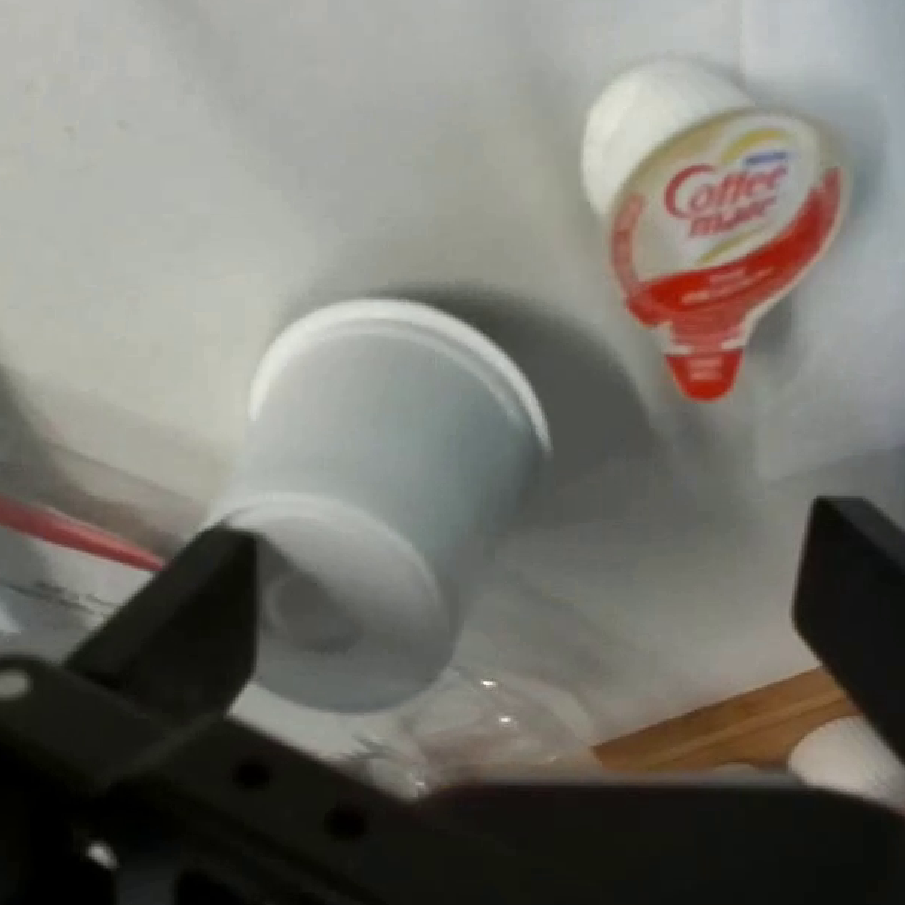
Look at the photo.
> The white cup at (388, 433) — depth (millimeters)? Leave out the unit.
156
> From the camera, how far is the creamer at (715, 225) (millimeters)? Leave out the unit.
152
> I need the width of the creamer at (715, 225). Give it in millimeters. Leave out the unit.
37
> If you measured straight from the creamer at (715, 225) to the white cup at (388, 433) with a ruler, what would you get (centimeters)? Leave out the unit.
5.4
